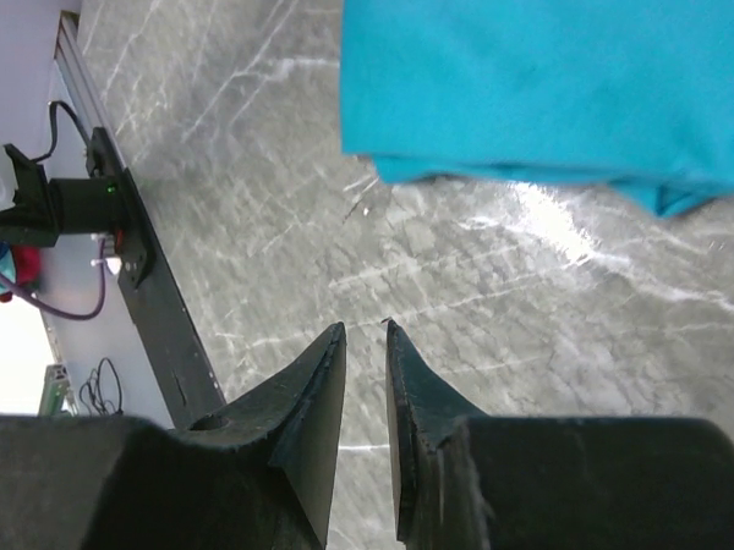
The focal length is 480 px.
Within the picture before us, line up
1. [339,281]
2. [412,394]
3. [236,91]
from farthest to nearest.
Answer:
[236,91], [339,281], [412,394]

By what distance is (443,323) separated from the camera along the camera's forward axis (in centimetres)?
25.3

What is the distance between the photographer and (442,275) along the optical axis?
0.250m

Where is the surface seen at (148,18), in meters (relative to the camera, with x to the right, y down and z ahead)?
(-0.210, -0.246, 0.464)

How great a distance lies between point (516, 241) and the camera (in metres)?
0.217

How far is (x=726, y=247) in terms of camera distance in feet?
0.527

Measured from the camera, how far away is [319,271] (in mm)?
322

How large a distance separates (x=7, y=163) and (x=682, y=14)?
0.525 meters

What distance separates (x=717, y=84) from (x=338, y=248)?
0.682 feet

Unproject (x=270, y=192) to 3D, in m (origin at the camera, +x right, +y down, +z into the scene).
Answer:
(-0.070, -0.060, 0.352)

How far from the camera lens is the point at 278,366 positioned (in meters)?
0.372

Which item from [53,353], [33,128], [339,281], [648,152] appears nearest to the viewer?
[648,152]

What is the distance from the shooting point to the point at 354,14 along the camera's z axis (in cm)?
25.1

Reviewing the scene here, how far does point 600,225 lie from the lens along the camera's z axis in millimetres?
190

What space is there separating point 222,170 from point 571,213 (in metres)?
0.292

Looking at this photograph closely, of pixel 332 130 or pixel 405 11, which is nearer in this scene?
pixel 405 11

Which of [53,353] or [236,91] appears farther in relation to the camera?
[53,353]

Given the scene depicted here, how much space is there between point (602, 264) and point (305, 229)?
0.195 metres

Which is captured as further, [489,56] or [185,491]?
[489,56]

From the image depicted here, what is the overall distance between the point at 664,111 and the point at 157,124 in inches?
17.80

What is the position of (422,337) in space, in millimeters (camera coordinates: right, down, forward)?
(31, 35, 264)

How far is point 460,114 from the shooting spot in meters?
0.210

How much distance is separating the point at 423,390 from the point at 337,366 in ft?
0.102
